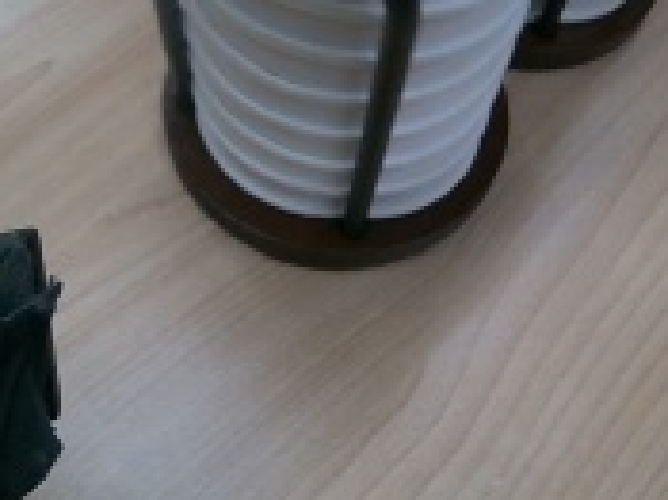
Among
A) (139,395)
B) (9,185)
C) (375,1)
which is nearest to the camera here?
(375,1)

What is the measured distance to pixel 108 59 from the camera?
27.2cm

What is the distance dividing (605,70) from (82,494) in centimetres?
21.5

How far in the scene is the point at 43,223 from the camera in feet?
0.799

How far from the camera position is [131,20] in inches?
11.02

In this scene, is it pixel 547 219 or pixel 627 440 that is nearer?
pixel 627 440

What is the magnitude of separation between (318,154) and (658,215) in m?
0.122

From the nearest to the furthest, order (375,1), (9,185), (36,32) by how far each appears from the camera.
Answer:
(375,1) → (9,185) → (36,32)

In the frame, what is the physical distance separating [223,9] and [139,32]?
112 millimetres

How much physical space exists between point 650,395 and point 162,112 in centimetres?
17.1

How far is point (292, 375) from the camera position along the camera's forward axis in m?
0.228

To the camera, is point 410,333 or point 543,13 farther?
point 543,13

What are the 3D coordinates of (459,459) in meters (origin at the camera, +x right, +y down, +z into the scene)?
(0.034, 0.056, 0.221)

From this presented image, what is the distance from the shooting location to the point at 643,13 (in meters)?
0.287

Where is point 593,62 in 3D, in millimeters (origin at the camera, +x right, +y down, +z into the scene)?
(92, -66, 288)

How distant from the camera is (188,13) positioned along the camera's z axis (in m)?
0.196

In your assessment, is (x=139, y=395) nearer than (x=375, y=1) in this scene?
No

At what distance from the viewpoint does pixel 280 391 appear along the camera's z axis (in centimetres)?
22.6

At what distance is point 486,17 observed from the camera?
174 mm

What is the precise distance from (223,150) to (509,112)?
10.1 cm

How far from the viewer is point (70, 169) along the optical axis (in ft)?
0.829

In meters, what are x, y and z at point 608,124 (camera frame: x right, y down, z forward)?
(0.093, -0.043, 0.276)

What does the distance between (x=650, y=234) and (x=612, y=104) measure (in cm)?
5.0
